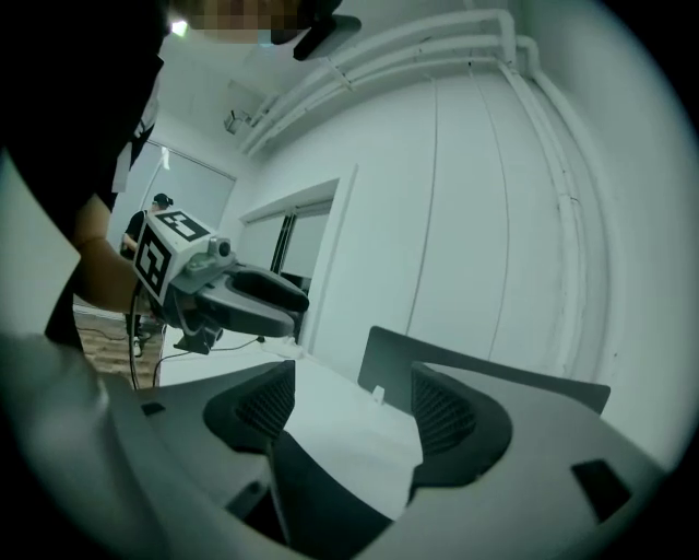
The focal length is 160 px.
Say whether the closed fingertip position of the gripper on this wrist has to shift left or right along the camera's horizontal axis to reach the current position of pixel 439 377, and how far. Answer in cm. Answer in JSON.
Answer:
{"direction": "right", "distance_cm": 4.9}

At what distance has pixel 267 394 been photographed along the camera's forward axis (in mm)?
62

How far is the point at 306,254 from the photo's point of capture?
4.370 ft

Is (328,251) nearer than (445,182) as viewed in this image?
No

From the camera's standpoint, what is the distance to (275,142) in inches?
83.12

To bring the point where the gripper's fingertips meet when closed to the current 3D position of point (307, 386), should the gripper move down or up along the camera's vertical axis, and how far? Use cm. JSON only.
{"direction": "down", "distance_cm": 32.4}

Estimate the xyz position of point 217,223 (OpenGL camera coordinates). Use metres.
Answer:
(-2.018, 0.856, -2.026)

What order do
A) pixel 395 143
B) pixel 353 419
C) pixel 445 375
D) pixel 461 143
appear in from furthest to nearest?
pixel 395 143
pixel 461 143
pixel 353 419
pixel 445 375

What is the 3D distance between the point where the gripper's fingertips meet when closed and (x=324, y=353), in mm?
806

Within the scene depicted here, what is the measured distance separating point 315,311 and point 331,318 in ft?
0.356

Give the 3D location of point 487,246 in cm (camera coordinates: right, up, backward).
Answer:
(49.9, 12.3, -49.8)

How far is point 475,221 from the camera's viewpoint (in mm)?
531

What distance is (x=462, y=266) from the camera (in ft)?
1.779

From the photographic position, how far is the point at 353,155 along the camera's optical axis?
0.973m

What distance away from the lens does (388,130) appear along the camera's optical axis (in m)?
0.844

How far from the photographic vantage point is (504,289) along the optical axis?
448 millimetres

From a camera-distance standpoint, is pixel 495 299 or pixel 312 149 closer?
pixel 495 299

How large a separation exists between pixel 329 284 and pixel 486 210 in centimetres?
80.7

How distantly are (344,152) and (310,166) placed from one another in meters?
0.379

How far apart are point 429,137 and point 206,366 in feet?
4.676

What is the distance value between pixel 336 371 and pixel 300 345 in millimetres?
269

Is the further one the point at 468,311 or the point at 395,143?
the point at 395,143

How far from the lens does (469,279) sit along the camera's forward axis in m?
0.523

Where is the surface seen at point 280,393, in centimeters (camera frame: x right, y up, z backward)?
(-3.7, -5.8, -7.1)

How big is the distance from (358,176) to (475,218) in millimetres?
697

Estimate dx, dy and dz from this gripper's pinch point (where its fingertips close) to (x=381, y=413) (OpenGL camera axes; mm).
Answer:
(106, -384, -342)

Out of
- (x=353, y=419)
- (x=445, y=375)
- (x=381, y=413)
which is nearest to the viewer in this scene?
(x=445, y=375)
